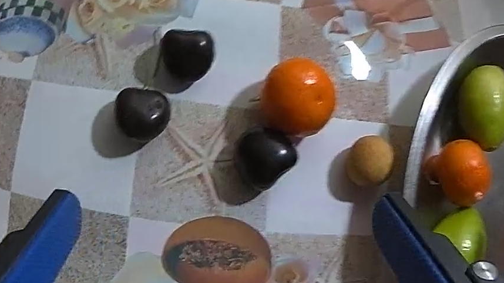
From the camera's view, which of the two is not the leftmost: the green fruit @ 486,94 or the orange @ 297,97?
Options: the orange | the green fruit
the green fruit
If the green fruit @ 486,94 is struck on the side facing toward the orange @ 297,97, which way does it get knocked from the camera's view, right or left?
Options: right | left
right
